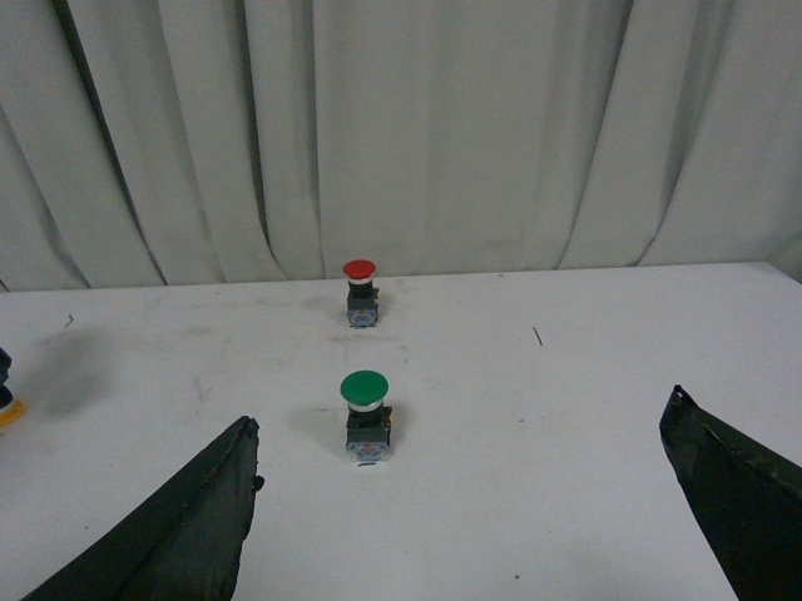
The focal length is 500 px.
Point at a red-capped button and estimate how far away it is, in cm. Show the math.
Pixel: (357, 269)
Endpoints: (343, 269), (375, 269)
Size in pixels = 375 - 343 = 32 px
Actual size ≈ 3.6 cm
Distance from the camera = focal length × actual size / size in pixels = 500 × 3.6 / 32 = 56.2 cm
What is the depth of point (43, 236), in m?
0.648
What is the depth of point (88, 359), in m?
0.560
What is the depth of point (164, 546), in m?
0.068
